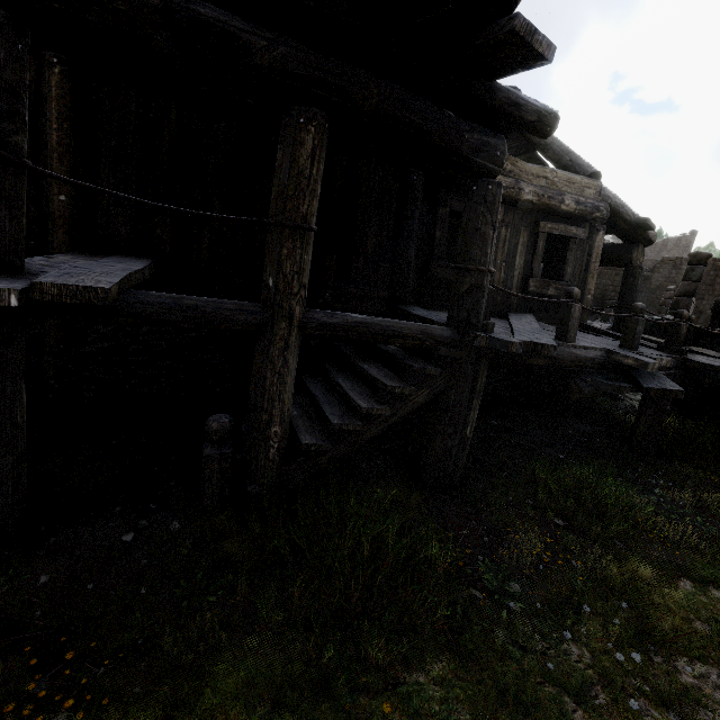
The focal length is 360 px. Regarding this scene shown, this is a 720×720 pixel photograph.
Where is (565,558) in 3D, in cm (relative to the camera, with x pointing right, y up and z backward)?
(223, -216, -391)

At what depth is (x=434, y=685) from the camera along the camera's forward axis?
2434 millimetres

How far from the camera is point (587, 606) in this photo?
127 inches

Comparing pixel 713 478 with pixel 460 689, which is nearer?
pixel 460 689

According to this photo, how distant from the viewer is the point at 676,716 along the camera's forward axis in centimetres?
241

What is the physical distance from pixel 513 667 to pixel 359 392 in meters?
2.90

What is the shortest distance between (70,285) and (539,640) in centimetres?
439

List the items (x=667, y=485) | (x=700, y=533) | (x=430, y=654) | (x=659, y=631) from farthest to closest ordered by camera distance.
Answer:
(x=667, y=485) > (x=700, y=533) > (x=659, y=631) > (x=430, y=654)

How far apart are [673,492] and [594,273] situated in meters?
4.70

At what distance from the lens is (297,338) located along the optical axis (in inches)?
145

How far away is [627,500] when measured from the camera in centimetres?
471

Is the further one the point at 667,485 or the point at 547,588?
the point at 667,485

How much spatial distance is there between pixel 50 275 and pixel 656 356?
760cm

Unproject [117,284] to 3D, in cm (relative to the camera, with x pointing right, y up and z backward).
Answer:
(-198, 62, -293)

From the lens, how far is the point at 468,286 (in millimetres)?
4320

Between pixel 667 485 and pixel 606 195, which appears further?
pixel 606 195

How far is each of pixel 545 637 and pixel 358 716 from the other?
170cm

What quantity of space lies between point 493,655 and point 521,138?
10934mm

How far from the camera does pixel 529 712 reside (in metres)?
2.30

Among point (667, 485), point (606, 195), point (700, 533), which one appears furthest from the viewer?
point (606, 195)

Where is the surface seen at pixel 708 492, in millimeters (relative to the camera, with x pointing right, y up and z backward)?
(5569, -2114, -5758)

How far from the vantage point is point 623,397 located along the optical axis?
10016mm

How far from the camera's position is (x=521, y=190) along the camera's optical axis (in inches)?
270
